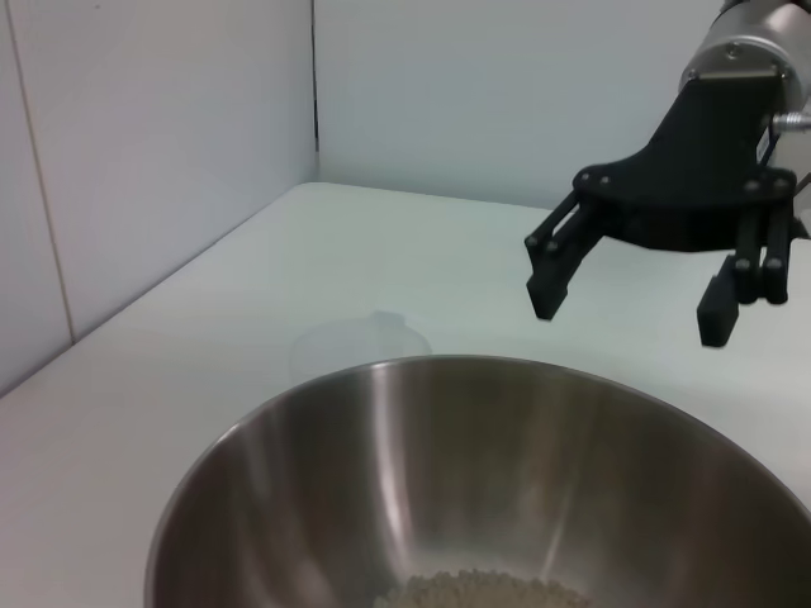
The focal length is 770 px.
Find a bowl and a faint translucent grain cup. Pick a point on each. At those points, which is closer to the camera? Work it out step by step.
Bowl: pixel (444, 481), depth ≈ 35.4 cm
Faint translucent grain cup: pixel (361, 348), depth ≈ 53.1 cm
Compare the depths: 35.4 < 53.1
Closer: bowl
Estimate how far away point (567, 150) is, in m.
0.763
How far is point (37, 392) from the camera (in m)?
0.481
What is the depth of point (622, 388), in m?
0.326
